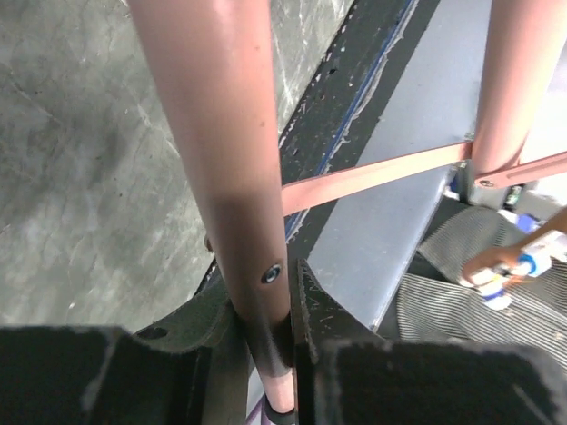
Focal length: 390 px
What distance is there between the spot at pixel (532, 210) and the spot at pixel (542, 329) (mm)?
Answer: I get 334 millimeters.
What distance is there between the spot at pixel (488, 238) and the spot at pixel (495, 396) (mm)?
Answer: I get 935 millimeters.
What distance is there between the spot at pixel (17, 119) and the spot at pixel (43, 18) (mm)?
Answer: I get 35 millimeters.
